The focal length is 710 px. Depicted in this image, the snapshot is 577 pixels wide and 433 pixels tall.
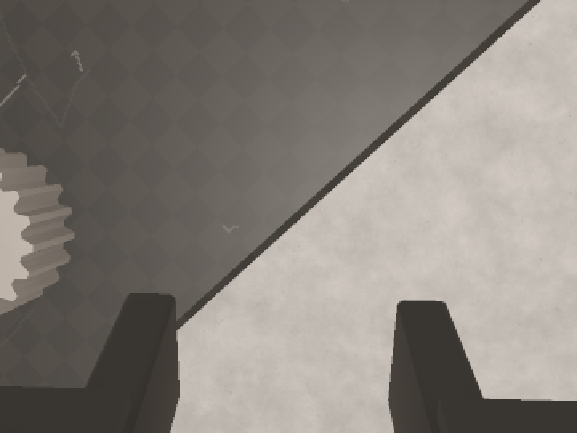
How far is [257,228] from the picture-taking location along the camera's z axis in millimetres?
180

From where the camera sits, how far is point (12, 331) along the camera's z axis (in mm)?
193

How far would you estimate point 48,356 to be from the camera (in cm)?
19.2

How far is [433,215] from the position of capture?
1048 mm

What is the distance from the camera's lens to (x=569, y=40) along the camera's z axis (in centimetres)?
99.5

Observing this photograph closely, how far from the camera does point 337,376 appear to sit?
3.593ft
